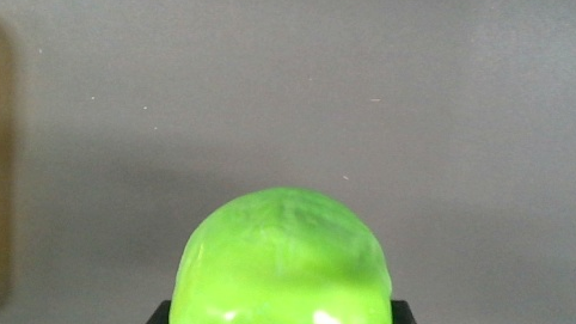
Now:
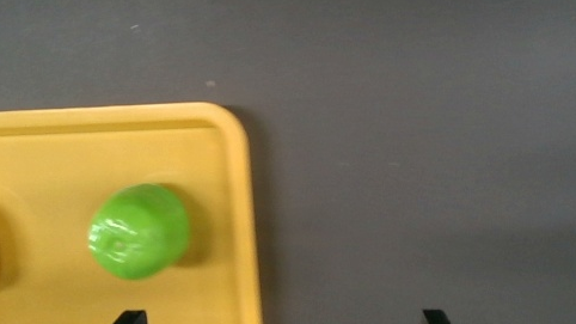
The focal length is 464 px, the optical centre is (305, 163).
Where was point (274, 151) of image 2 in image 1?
[19, 70]
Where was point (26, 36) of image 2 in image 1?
out of view
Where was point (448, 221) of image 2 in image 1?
[196, 183]
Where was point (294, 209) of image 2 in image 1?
[35, 140]
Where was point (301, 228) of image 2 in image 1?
[41, 162]
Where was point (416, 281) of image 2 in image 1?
[156, 242]
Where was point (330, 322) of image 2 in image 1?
[62, 270]
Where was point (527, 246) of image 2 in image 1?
hidden
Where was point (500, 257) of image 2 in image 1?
hidden
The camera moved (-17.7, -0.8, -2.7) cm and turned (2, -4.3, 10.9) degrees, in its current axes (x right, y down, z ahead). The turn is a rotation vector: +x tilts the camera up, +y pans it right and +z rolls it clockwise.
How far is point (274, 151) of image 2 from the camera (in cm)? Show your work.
Match in image 1: (19, 70)
Lens distortion: small
With the camera's turn undone = (19, 70) rotated by (-2, 4.3, -10.9) degrees = (56, 140)
Shift in x = 56 - 274 = -218 px
Pixels from centre = 56 - 305 = -249 px
Depth = (focal length * move right - pixels from centre * move ahead) / shift = (464 * (-17.7) - (-249) * (-2.7)) / (-218) = (-8212.8 - 672.3) / (-218) = -8885.1 / (-218) = 40.8 cm
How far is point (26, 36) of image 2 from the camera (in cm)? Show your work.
Match in image 1: out of view, so can't triangulate
Depth ≈ 40.3 cm
